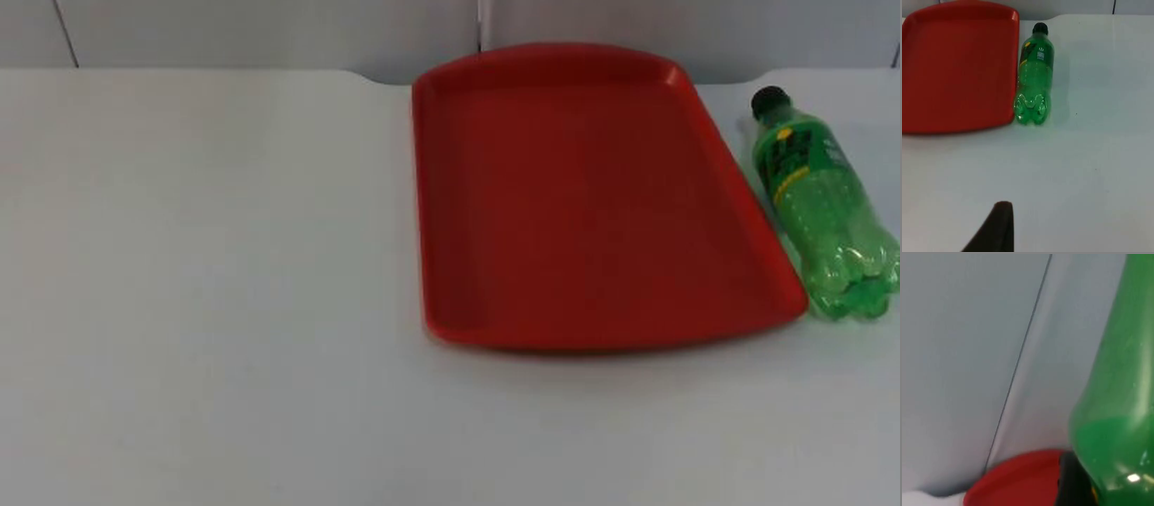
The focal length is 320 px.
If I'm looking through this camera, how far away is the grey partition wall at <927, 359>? About 33.9cm.
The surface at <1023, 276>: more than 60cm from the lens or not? no
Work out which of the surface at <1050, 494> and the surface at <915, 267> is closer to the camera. The closer one is the surface at <915, 267>.
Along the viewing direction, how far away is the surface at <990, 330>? 34.6cm, roughly.
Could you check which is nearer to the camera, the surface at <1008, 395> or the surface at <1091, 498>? Going with the surface at <1091, 498>.
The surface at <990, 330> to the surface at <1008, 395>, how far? Just about 12.8cm.
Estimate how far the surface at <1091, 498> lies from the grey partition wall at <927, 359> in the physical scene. 28.9cm or so.
